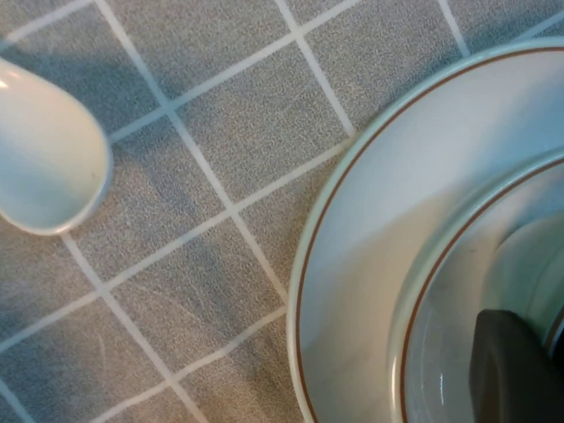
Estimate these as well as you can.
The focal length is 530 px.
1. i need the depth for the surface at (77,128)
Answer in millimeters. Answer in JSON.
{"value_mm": 152}
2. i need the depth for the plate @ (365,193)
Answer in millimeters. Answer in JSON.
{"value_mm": 161}
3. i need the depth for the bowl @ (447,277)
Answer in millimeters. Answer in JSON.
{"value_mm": 156}
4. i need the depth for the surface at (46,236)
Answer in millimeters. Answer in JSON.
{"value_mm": 163}
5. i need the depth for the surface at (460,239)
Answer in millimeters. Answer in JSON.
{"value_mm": 155}
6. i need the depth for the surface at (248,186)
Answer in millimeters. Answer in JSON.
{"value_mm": 169}
